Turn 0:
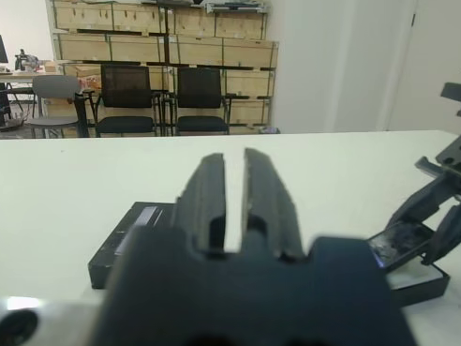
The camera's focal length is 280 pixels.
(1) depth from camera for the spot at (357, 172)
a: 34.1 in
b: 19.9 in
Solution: b: 19.9 in
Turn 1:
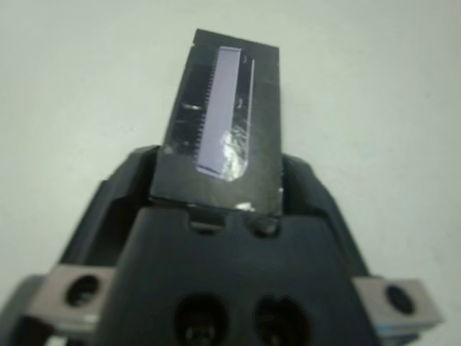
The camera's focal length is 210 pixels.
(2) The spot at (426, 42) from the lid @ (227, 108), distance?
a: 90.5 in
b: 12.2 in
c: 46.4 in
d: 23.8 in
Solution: b: 12.2 in
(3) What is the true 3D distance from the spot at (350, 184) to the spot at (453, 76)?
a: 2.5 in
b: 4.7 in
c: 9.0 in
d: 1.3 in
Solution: c: 9.0 in
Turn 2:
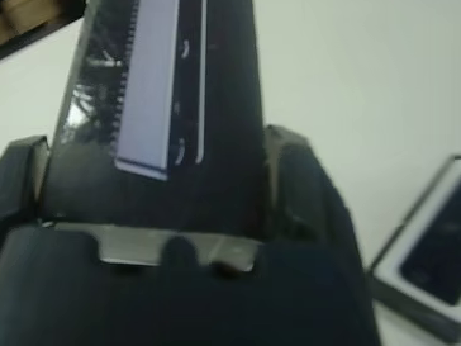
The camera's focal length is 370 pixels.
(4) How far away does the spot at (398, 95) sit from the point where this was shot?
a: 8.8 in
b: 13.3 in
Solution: b: 13.3 in
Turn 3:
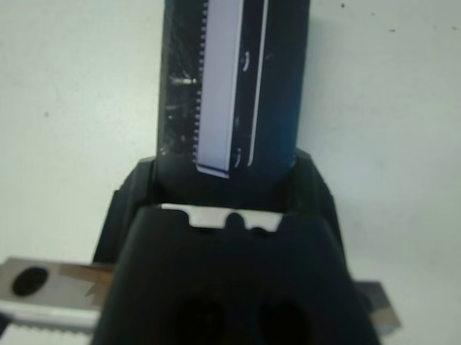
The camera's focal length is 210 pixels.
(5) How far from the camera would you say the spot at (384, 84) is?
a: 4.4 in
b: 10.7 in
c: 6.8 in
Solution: a: 4.4 in
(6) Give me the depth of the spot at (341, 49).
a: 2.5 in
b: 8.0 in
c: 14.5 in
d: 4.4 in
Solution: d: 4.4 in
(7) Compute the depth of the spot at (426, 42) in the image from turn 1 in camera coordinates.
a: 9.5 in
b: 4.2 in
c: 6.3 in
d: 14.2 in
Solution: a: 9.5 in
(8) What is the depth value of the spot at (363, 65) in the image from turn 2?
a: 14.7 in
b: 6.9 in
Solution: a: 14.7 in
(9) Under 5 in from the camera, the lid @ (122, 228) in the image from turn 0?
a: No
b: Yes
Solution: a: No
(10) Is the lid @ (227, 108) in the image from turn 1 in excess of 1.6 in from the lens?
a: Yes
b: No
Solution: a: Yes
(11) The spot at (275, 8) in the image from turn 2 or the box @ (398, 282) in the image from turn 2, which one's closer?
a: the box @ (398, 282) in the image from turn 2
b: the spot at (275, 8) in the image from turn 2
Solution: a: the box @ (398, 282) in the image from turn 2
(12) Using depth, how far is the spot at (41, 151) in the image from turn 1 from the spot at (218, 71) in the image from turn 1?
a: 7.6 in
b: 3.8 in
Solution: b: 3.8 in
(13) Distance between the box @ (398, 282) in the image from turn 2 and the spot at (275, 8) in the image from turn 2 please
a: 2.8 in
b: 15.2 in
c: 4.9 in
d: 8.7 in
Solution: b: 15.2 in
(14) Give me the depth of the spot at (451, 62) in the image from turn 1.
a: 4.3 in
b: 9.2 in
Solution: b: 9.2 in
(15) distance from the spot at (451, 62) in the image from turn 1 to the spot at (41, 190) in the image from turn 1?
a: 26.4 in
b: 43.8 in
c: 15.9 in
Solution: c: 15.9 in
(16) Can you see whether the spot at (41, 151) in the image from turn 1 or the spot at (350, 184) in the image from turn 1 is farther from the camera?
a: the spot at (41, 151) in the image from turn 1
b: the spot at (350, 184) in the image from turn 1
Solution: b: the spot at (350, 184) in the image from turn 1
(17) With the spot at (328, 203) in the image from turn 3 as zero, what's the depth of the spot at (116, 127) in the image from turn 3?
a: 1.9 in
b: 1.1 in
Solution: a: 1.9 in
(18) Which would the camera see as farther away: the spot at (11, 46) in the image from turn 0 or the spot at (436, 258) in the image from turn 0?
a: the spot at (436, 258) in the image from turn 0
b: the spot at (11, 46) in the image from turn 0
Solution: b: the spot at (11, 46) in the image from turn 0
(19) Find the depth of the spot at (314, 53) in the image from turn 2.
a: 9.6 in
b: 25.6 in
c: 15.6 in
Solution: c: 15.6 in
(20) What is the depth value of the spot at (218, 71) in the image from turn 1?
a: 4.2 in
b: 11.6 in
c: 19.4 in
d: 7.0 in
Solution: a: 4.2 in
